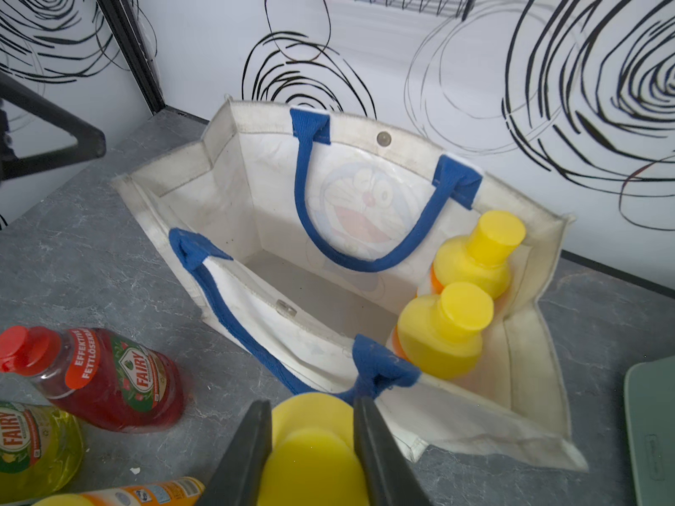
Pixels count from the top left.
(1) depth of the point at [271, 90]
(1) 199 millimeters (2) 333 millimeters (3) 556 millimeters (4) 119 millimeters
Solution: (3)
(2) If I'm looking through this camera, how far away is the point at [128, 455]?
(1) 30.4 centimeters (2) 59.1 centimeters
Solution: (1)
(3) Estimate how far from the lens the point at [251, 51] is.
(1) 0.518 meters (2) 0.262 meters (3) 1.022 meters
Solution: (1)
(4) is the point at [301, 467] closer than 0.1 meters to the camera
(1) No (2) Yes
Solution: (2)
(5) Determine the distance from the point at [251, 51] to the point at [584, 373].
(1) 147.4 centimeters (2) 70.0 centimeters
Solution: (2)
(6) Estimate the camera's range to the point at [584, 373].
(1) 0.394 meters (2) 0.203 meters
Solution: (1)
